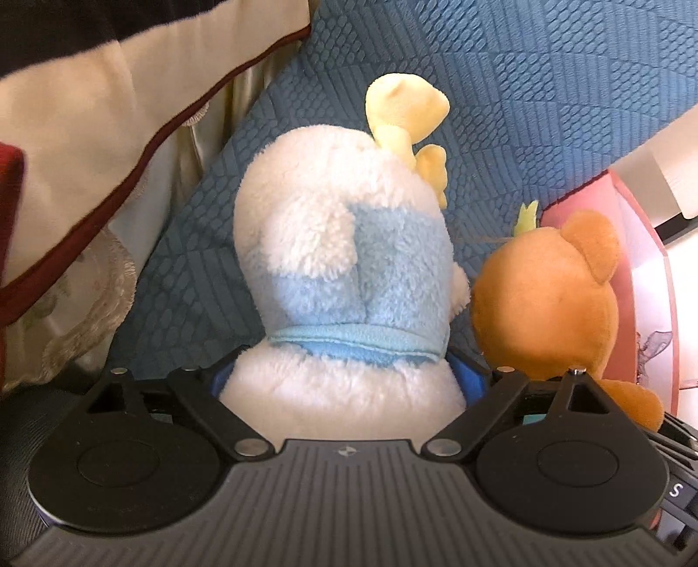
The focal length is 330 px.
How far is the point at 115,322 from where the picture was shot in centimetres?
15.6

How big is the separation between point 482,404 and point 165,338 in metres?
0.20

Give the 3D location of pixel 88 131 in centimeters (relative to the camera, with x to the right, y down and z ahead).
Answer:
(-11.2, -6.5, 9.9)

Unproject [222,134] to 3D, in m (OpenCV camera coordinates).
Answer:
(-0.122, -0.143, 0.286)

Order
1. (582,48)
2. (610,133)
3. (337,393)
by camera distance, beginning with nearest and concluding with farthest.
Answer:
(337,393) < (582,48) < (610,133)

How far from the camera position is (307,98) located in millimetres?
289

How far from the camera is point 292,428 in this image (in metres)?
0.08

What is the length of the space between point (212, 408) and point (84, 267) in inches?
4.22

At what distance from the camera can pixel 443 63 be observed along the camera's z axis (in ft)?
0.90

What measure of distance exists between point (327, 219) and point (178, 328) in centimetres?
16.2

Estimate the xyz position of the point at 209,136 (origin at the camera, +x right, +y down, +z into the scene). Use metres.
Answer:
(-0.128, -0.135, 0.270)

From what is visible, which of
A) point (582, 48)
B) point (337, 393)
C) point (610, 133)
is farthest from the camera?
point (610, 133)

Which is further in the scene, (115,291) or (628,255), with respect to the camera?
(628,255)

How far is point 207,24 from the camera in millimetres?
148

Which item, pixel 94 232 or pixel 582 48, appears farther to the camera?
pixel 582 48

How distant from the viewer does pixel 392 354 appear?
0.10 m

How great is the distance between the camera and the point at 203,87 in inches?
7.55

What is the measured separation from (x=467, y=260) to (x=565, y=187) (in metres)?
0.19

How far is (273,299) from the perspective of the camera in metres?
0.11

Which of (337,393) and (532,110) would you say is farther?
(532,110)

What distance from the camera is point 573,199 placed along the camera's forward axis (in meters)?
0.35

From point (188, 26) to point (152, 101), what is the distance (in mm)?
52

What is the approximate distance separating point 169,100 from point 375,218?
0.16 m
